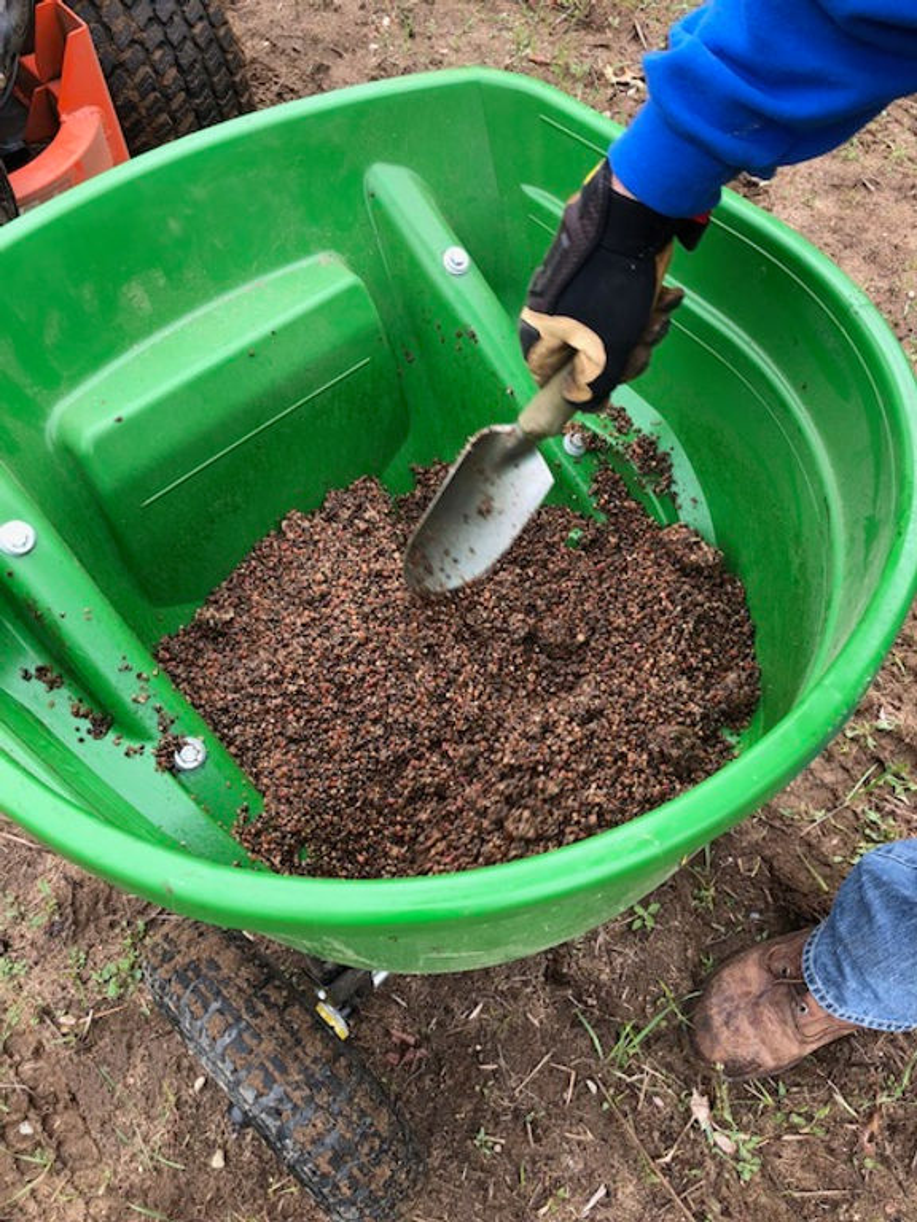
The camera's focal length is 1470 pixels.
Question: What's the grasp width for the metal hand trowel, in centimetres? Tell me briefly.
Answer: 6.9 centimetres, roughly.

Question: Hey, how wide's the brown leather boot, in centimetres? Tell me briefly.
Answer: Around 10.2 centimetres across.

Question: narrower than 20 centimetres, the leather work glove? True or false?
Answer: true

